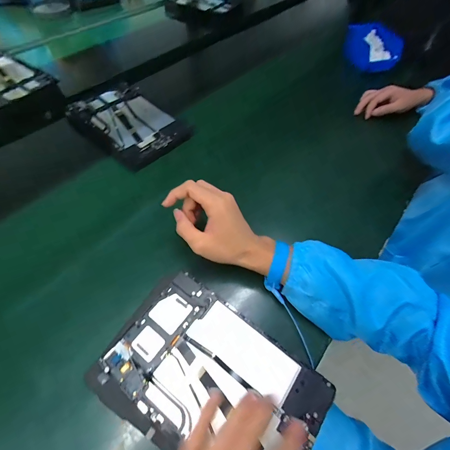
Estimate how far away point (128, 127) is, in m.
0.529
